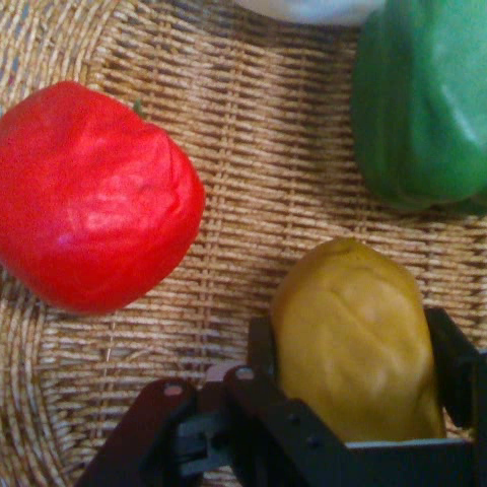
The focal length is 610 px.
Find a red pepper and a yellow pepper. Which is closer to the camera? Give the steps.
Red pepper: pixel (78, 198), depth ≈ 18.1 cm
Yellow pepper: pixel (357, 341), depth ≈ 15.8 cm
Depths: 15.8 < 18.1
Closer to the camera: yellow pepper
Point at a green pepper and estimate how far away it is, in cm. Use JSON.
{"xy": [459, 96], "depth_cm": 19.7}
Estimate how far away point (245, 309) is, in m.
0.237
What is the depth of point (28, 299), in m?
0.229
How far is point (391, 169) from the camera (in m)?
0.221
